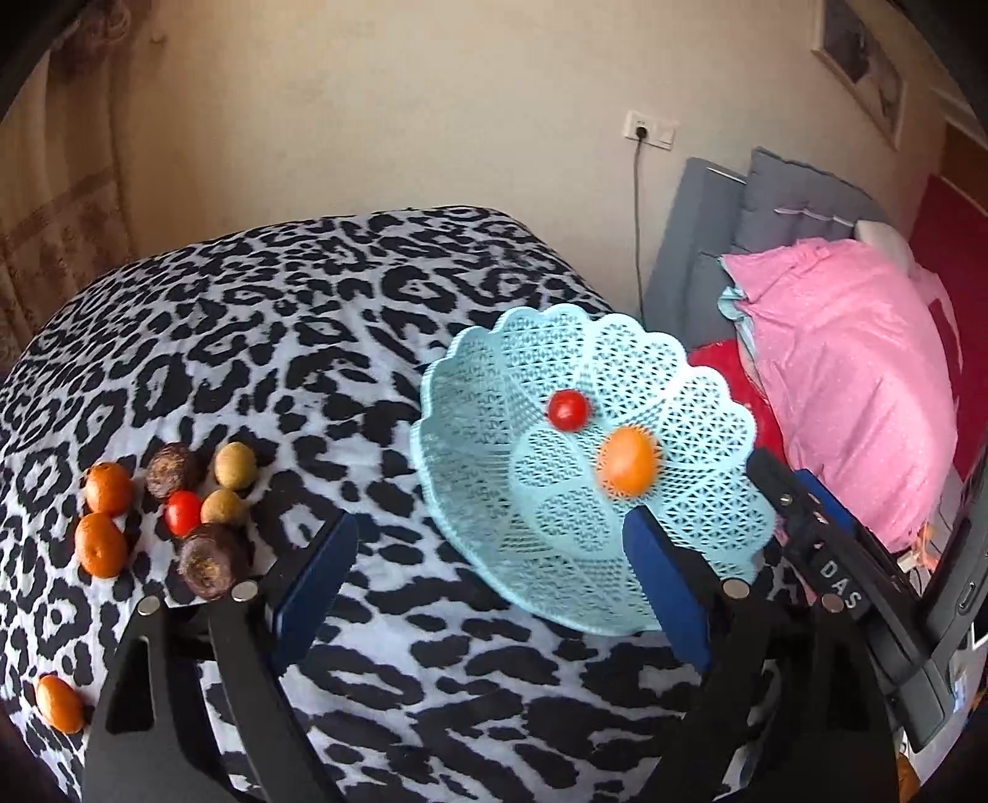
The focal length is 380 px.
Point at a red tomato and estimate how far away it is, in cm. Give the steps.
Position in the image: (569, 411)
Edges: (548, 400), (589, 420)
Size in pixels = √((589 - 548)² + (420 - 400)²) = 46 px
True size ≈ 3.0 cm
Depth = focal length × true size / size in pixels = 380 × 3.0 / 46 = 24.8 cm
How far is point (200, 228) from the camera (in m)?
0.737
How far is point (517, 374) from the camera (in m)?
0.259
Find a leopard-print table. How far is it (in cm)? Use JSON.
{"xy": [278, 322], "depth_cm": 28.8}
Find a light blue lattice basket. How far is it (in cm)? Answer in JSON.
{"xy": [494, 396], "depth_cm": 24.7}
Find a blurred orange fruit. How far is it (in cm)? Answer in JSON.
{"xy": [627, 470], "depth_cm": 21.6}
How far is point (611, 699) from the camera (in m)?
0.144
